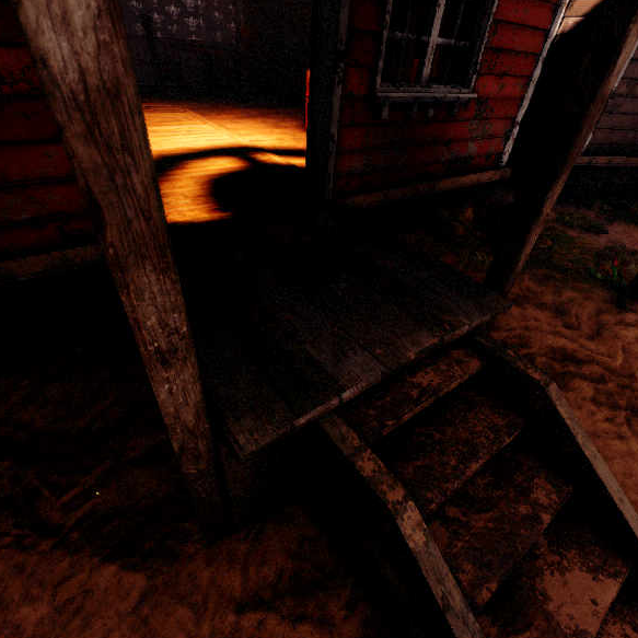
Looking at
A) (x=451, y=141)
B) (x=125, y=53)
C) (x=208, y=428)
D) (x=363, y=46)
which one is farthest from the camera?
(x=451, y=141)

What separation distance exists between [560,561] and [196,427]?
6.27 ft

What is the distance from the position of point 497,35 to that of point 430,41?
3.17ft

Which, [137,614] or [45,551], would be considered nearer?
[137,614]

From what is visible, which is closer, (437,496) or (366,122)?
(437,496)

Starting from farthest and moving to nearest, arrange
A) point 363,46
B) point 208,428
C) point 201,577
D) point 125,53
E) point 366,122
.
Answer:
point 366,122
point 363,46
point 201,577
point 208,428
point 125,53

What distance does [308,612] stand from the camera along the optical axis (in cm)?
166

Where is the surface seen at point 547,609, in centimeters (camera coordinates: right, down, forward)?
(105, 134, 154)

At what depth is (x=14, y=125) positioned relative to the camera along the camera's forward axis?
1944 millimetres

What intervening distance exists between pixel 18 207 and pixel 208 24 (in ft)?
30.2

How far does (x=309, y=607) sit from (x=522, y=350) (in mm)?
2475

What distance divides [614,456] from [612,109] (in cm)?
563

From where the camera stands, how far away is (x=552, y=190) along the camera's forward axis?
1992 mm

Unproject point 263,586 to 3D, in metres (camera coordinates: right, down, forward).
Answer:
(-0.28, 1.36, 1.74)

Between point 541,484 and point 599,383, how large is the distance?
1.50 m

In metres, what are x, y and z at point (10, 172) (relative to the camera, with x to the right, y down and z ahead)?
(-1.72, -0.81, 2.03)

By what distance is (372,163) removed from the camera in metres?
3.55

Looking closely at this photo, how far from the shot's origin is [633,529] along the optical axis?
66.1 inches

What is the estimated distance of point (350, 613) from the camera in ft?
5.48

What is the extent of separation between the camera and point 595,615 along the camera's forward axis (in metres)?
1.53

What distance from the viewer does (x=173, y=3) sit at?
8166 mm

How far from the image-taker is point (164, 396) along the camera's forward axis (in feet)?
3.61

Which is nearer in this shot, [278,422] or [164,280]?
[164,280]
